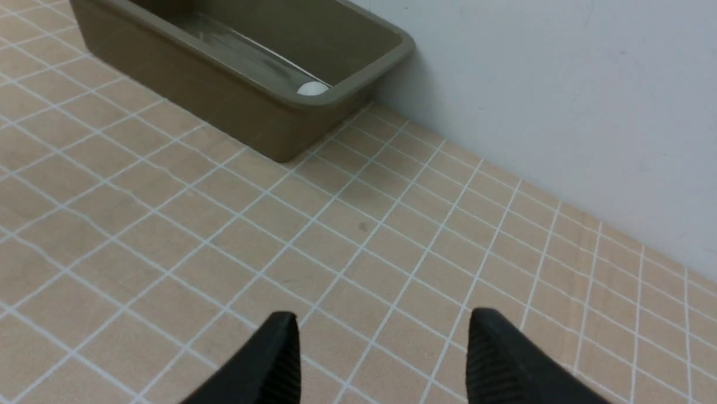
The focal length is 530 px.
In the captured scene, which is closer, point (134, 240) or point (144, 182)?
point (134, 240)

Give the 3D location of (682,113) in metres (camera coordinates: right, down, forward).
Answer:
(0.298, -0.081, 0.486)

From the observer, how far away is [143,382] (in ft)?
1.01

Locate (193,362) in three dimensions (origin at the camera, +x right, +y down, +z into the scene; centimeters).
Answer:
(-10.0, 9.7, 32.5)

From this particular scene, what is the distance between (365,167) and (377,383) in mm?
232

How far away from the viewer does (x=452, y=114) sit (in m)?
0.60

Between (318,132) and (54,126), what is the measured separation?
21.9 cm

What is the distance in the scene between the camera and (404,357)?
14.59 inches

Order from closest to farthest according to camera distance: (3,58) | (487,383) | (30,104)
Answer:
(487,383)
(30,104)
(3,58)

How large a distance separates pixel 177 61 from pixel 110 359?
0.26 m

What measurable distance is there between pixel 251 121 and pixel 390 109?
0.677 feet

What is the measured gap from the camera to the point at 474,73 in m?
0.56

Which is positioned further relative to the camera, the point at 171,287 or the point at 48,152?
the point at 48,152

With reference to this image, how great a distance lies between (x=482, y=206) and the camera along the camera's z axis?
0.53m

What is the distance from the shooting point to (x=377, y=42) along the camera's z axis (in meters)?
0.57

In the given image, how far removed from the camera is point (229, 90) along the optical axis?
1.471ft

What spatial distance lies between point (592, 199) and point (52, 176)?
1.665 feet

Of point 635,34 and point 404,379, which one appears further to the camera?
point 635,34

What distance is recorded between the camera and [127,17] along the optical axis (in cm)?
45.1

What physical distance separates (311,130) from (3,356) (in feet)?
0.92

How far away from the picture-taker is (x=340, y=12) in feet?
1.89

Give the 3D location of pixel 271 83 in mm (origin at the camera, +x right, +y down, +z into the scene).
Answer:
(-68, -92, 417)

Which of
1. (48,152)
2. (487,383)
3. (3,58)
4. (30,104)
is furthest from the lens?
(3,58)
